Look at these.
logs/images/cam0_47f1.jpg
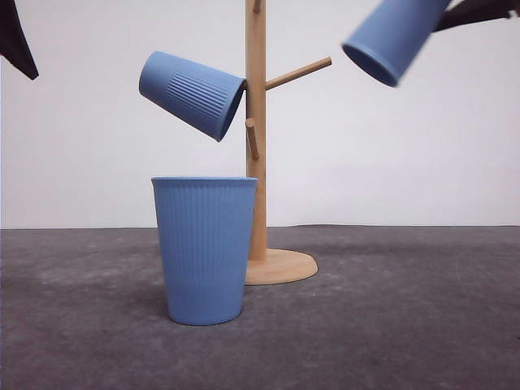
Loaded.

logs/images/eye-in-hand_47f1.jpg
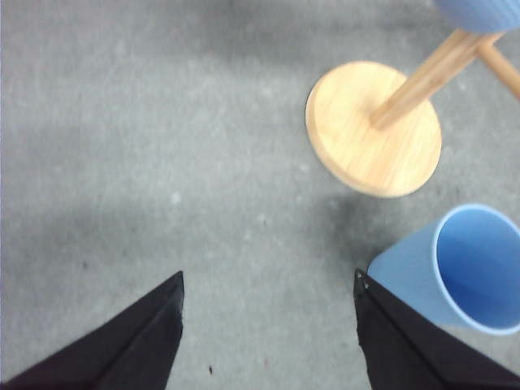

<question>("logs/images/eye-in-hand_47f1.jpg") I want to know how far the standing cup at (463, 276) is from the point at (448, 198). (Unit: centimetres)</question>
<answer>11.2</answer>
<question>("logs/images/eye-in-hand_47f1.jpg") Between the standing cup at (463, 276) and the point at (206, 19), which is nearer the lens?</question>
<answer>standing cup at (463, 276)</answer>
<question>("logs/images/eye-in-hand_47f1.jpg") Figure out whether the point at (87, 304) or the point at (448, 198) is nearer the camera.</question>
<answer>point at (87, 304)</answer>
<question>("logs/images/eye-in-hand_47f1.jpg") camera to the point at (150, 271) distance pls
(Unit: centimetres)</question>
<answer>29.5</answer>
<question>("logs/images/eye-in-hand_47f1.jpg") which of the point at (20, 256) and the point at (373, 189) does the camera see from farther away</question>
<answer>point at (373, 189)</answer>
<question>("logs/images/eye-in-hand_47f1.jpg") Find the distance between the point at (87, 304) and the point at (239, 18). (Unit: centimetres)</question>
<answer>31.6</answer>
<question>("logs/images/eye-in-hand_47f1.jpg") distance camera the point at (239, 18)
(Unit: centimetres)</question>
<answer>40.0</answer>
